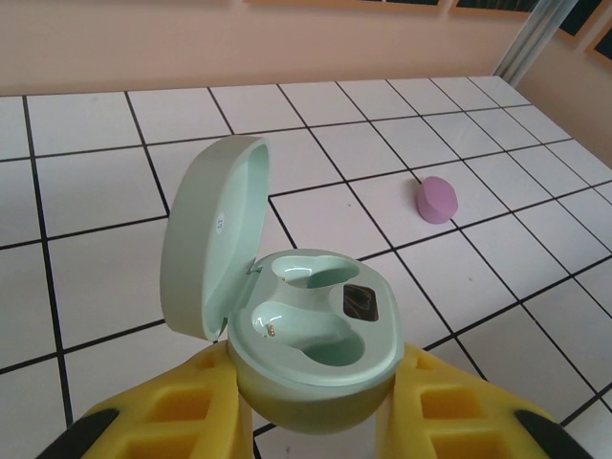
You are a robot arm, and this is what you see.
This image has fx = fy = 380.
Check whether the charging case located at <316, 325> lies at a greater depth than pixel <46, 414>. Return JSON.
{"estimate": false}
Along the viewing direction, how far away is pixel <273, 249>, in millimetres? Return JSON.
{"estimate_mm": 354}
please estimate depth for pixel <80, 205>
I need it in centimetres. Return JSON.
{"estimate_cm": 33.3}
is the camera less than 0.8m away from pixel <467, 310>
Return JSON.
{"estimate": true}
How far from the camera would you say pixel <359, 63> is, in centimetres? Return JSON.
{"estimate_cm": 58.9}
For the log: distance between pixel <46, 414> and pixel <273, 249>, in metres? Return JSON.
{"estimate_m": 0.204}
